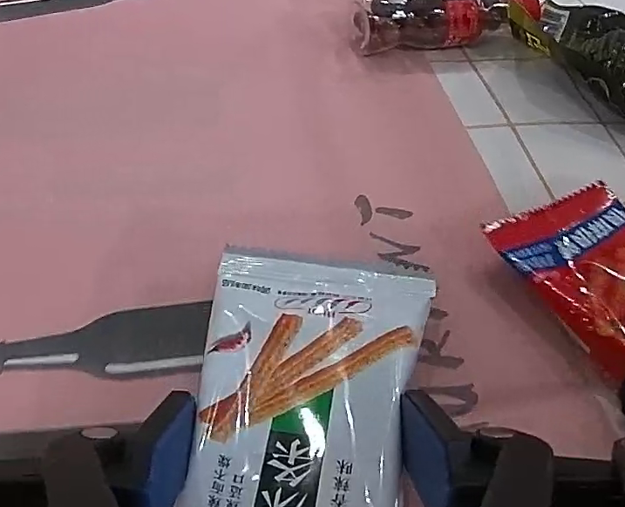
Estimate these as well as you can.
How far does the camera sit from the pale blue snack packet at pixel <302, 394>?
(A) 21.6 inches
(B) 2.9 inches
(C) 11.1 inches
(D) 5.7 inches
D

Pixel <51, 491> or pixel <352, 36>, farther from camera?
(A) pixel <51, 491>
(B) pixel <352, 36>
B

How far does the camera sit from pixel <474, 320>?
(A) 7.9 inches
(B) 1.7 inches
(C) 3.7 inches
A

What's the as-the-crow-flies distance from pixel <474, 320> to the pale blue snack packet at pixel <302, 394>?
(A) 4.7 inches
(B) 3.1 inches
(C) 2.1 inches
B

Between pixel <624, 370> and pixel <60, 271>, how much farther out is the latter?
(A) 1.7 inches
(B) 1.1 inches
B

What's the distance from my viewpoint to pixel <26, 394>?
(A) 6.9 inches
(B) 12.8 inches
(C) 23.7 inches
A

